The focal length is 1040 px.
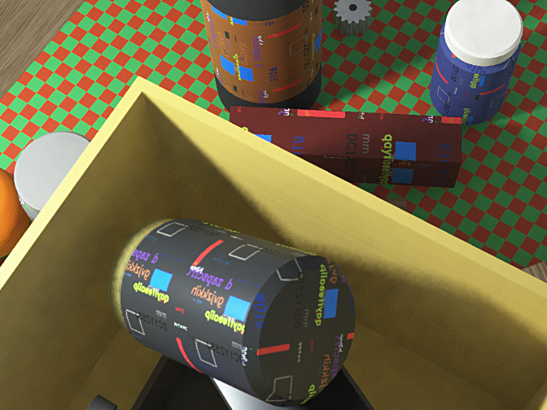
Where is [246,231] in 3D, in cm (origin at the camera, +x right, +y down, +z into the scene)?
(-1.9, 1.9, 73.2)

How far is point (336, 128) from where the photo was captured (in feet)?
2.595

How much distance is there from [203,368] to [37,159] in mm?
204

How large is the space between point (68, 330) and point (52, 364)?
0.083 ft

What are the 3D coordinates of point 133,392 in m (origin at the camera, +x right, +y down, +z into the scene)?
(-0.103, 0.138, 0.760)

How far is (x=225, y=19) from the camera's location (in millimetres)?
714

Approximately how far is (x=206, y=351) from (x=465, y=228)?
1.050 feet

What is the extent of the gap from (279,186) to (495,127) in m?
0.283

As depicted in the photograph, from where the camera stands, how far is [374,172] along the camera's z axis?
2.637 feet

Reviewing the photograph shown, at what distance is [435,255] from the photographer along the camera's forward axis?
583mm

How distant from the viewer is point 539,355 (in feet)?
2.064

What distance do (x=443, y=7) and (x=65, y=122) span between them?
333 millimetres

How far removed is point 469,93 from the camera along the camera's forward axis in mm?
789

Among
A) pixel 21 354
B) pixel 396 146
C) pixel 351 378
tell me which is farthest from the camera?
pixel 396 146

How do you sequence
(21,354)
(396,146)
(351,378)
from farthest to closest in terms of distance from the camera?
(396,146), (21,354), (351,378)

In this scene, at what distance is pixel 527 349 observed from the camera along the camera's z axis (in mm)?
631

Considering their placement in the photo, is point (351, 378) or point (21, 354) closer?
point (351, 378)

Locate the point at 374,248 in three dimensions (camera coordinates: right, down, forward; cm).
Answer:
(6.0, 2.6, 62.5)

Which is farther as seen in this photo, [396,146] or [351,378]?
[396,146]

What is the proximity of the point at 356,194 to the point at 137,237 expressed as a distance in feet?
0.447

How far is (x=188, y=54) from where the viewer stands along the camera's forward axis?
87.7cm

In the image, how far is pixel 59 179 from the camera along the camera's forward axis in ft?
2.217
